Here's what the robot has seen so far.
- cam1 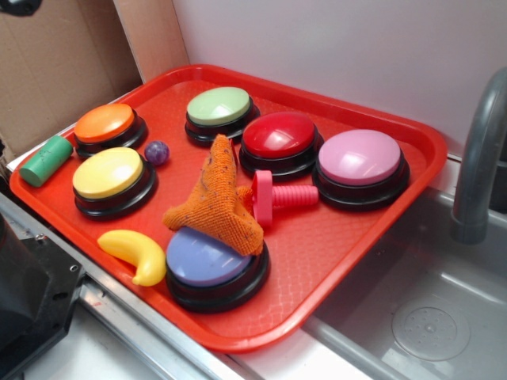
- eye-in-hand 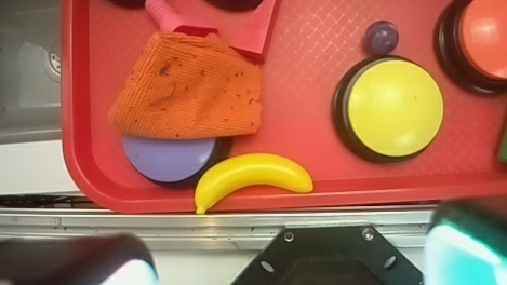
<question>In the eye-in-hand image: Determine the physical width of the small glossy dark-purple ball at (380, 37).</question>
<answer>0.026 metres</answer>
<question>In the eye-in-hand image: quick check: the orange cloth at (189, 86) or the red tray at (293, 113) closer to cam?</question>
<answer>the orange cloth</answer>
